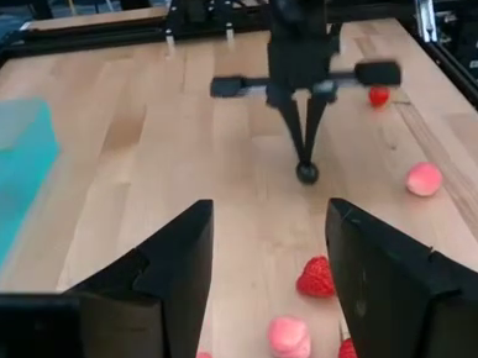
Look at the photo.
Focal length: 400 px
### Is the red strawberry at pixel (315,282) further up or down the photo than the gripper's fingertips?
Down.

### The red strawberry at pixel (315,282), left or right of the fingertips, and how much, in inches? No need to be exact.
Right by 2 in.

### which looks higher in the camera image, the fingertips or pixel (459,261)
The fingertips.

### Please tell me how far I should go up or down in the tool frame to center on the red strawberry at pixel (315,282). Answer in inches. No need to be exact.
Down by 5 in.

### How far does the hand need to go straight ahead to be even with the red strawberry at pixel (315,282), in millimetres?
149 mm.

